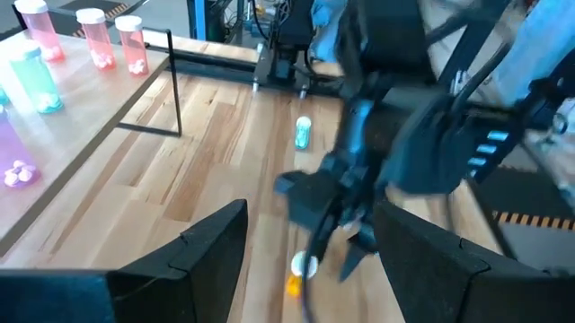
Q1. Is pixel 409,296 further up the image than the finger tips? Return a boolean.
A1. False

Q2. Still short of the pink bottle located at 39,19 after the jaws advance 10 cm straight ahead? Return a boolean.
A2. True

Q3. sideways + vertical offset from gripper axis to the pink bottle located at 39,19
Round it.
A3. Left by 29 cm, up by 10 cm

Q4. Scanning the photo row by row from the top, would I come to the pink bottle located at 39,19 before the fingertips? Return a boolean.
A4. True

